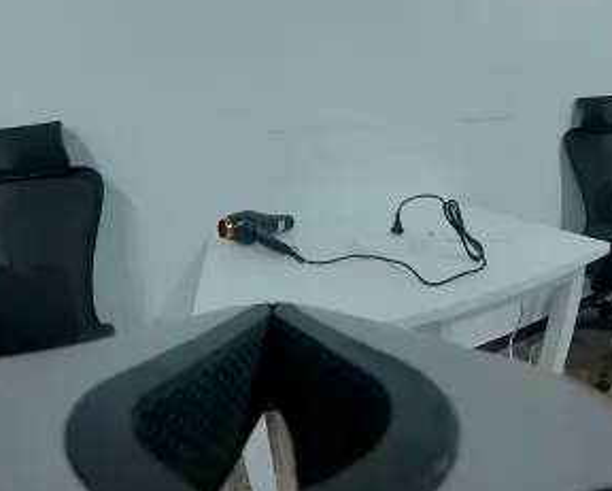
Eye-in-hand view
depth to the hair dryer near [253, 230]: 0.850 meters
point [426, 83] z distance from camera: 1.015 meters
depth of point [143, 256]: 1.000 meters
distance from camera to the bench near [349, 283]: 0.645 meters
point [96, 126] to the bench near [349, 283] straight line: 0.879 meters
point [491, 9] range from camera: 0.979 meters
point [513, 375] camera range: 0.067 meters
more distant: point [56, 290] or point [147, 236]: point [147, 236]
